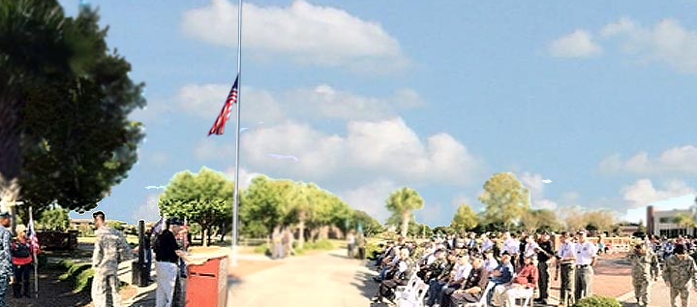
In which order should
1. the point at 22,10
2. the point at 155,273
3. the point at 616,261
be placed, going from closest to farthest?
the point at 22,10 → the point at 155,273 → the point at 616,261

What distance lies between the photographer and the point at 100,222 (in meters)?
6.81

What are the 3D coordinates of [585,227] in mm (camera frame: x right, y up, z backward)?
(3850, -1199, -12242)

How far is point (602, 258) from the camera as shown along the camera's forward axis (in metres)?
38.2

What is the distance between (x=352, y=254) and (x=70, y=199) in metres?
2.30

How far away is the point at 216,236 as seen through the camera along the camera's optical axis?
20.3 feet

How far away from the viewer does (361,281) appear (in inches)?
270

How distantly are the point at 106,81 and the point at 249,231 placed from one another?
157 cm

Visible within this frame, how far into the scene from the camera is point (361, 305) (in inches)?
276

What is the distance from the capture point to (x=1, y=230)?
6293mm

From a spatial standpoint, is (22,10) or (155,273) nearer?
(22,10)

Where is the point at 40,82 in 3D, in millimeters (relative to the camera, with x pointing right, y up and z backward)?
(-2187, 501, -5266)

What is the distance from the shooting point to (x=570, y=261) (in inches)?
558

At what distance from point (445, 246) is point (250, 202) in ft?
15.9

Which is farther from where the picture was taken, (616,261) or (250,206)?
(616,261)

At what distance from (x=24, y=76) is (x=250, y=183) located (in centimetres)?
179

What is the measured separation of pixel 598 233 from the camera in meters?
18.6

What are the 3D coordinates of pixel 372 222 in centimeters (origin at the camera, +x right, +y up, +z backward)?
(19, -55, -593)

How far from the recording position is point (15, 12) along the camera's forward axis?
198 inches

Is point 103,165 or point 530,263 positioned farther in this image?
point 530,263

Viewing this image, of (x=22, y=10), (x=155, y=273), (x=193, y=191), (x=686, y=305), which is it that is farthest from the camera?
(x=686, y=305)

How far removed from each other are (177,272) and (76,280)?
6.47 feet

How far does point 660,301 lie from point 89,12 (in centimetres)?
1475
